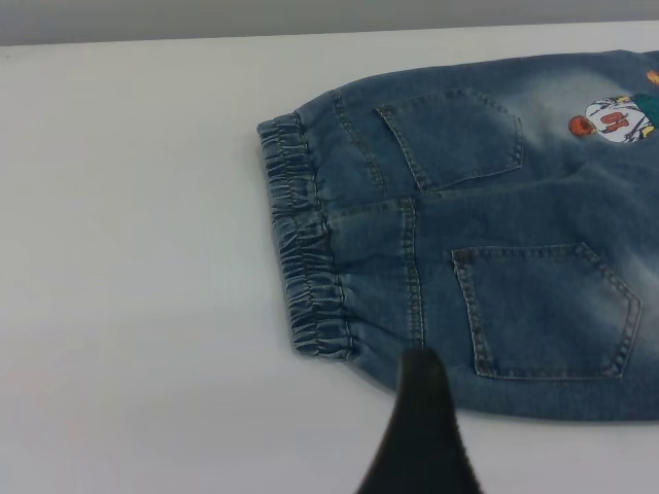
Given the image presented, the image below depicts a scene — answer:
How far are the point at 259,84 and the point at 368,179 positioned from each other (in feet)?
0.68

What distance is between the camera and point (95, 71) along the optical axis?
0.68m

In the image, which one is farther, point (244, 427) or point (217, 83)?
point (217, 83)

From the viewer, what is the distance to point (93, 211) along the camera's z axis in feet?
1.86

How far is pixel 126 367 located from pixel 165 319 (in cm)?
4.8

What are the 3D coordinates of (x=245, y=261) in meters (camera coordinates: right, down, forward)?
(-0.079, 0.006, 0.545)

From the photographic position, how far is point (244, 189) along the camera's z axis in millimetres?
592

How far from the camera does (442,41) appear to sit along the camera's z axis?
754mm

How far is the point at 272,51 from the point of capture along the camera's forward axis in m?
0.71

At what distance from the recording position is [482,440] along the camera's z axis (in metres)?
0.47

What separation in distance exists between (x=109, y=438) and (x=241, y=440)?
92mm

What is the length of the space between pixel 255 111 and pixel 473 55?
27.3cm

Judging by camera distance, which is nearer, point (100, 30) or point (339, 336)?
point (339, 336)

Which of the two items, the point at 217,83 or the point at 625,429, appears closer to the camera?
the point at 625,429

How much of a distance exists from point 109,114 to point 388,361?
1.264 feet

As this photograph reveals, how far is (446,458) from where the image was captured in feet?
0.29

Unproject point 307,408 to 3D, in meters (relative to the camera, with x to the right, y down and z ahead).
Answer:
(-0.022, 0.116, 0.474)

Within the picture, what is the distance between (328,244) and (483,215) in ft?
0.43

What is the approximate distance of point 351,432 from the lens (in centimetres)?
46.6

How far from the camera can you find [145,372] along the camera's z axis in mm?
480

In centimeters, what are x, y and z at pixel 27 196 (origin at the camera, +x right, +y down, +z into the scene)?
(-27.7, -5.2, 57.0)
